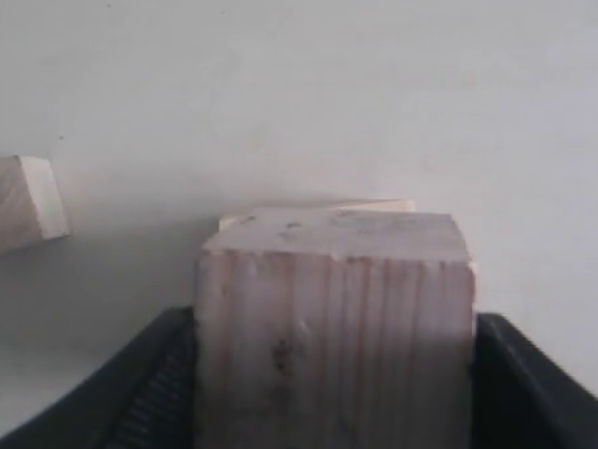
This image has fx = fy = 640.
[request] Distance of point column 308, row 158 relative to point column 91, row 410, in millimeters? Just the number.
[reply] 253
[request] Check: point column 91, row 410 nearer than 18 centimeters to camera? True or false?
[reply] True.
